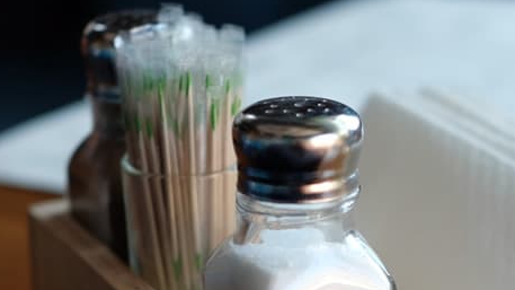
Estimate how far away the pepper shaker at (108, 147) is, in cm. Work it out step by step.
Opposite edges: (146, 8), (114, 254)
True size ≈ 9.5 cm
Size in pixels = √((146 − 114)² + (254 − 8)²) = 248 px
Focal length ≈ 3070 px
Depth = focal length × true size ÷ size in pixels = 3070 × 9.5 ÷ 248 = 117.6 cm
